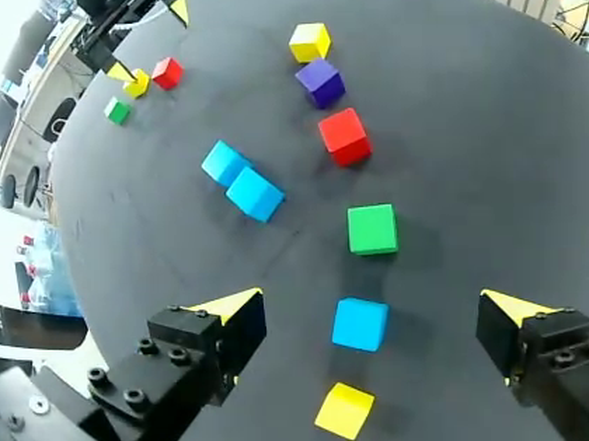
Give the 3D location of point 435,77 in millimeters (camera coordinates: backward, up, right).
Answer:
(-223, 130, 123)

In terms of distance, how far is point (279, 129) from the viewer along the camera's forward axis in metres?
0.27

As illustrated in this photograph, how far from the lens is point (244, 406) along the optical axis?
230 millimetres

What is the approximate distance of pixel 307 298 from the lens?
227 millimetres

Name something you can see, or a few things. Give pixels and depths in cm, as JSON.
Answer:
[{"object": "blue cube", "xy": [359, 325], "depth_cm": 18.0}, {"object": "yellow cube", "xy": [344, 412], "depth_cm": 17.0}, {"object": "green cube", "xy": [370, 230], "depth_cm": 19.0}]

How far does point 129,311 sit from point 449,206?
14.24 inches

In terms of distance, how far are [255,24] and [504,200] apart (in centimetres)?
36.7

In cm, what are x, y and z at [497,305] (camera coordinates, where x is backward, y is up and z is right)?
(-7.7, -3.0, 6.3)

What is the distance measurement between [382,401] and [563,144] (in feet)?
0.85

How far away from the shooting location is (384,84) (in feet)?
0.79

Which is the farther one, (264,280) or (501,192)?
(264,280)

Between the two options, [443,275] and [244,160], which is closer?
[443,275]

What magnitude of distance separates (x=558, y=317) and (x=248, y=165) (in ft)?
0.83

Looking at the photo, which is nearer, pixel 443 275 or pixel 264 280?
pixel 443 275

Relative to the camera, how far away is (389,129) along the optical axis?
0.755 ft

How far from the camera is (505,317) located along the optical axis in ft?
0.23

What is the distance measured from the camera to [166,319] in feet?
0.26

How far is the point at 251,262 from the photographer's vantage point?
25.4cm
